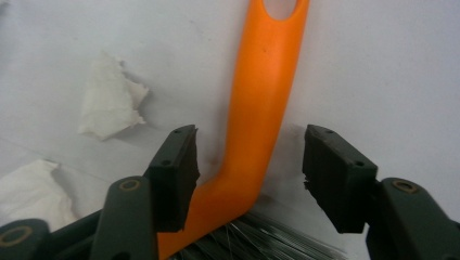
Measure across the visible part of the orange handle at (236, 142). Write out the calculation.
Physical size ≈ 9.6 cm
Opposite edges: (199, 237), (285, 19)
Size in the image = √((285 - 199)² + (237 - 19)²) = 234 px
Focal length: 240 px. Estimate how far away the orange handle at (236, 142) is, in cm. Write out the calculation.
Distance = focal length · physical size / size in the image = 240 · 9.6 / 234 = 9.8 cm
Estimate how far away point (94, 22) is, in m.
0.105
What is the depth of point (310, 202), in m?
0.115
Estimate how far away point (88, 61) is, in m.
0.107
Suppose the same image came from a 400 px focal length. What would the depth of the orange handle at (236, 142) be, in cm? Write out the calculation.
Distance = focal length · physical size / size in the image = 400 · 9.6 / 234 = 16.4 cm
